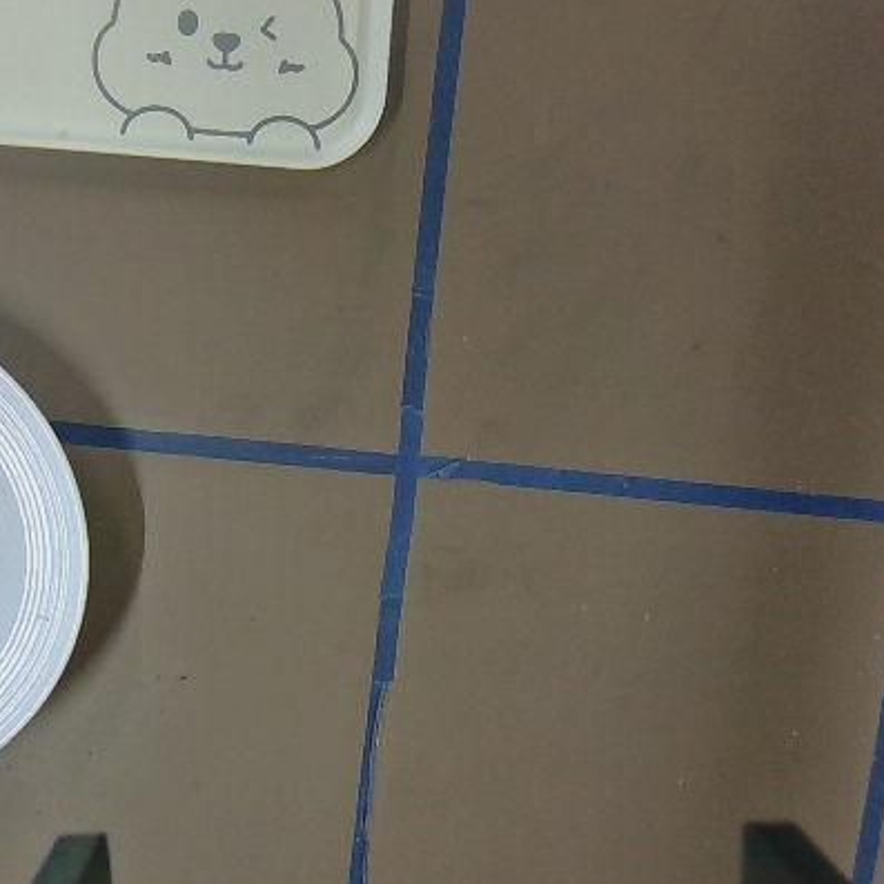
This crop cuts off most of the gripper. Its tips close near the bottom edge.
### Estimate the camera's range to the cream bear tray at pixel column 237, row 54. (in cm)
It's about 45.3 cm away.

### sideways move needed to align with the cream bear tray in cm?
5.9 cm to the left.

